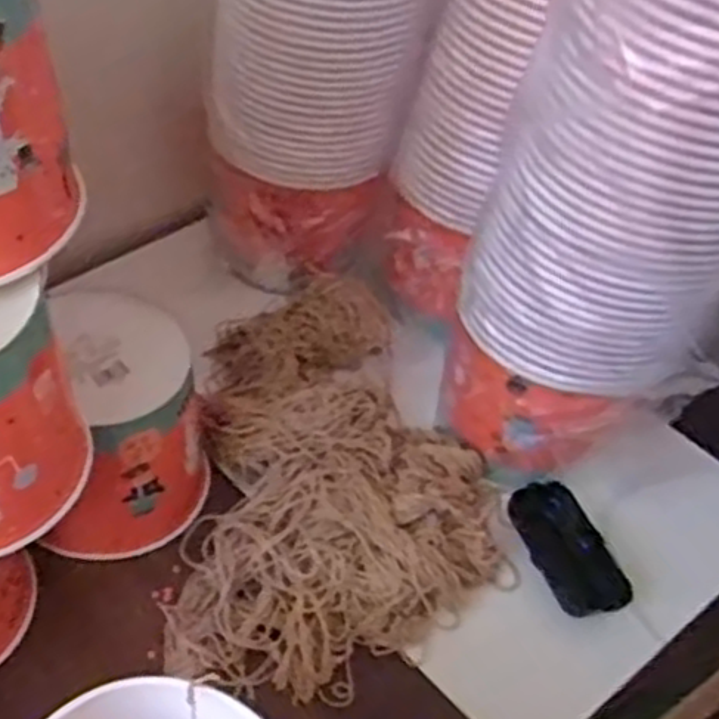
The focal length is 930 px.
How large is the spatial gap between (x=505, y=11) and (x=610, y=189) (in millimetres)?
175

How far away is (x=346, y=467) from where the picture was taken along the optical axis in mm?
698

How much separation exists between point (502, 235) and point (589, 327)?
83 millimetres

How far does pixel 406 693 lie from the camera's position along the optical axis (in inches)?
25.37

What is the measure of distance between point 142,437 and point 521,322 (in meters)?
0.269

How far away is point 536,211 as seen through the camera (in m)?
0.622

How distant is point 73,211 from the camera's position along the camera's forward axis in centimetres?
48.9

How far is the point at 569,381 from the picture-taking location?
0.679 m

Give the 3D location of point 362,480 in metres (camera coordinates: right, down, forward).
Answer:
(0.000, 0.091, 0.692)

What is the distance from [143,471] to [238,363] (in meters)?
0.180

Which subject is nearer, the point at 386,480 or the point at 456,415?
the point at 386,480

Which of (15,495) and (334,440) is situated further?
(334,440)

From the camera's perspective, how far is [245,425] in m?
0.719

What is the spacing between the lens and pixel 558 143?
23.36 inches

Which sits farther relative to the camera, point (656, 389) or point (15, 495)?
point (656, 389)

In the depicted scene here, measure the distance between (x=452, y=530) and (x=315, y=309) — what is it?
23.1 cm

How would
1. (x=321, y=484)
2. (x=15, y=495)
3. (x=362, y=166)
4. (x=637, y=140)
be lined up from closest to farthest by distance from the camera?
(x=15, y=495)
(x=637, y=140)
(x=321, y=484)
(x=362, y=166)

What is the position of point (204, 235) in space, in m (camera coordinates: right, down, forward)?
(-0.151, -0.115, 0.890)

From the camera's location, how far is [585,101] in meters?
0.568

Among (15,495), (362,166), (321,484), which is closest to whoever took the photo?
(15,495)

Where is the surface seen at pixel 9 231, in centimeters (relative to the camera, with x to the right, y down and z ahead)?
(-17.7, -6.5, 45.5)

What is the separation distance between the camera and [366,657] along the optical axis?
656mm

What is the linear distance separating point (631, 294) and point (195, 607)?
0.351 m
